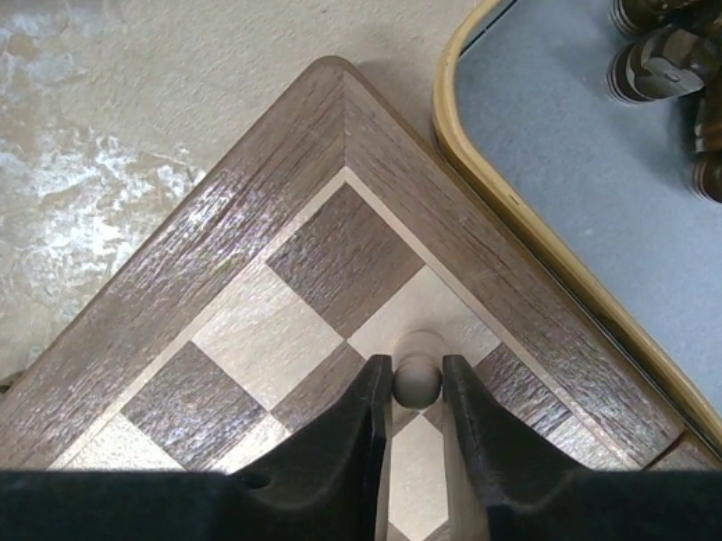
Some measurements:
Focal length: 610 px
Measured from the fingertips, the tin near (685, 280) is 3.7 inches away.
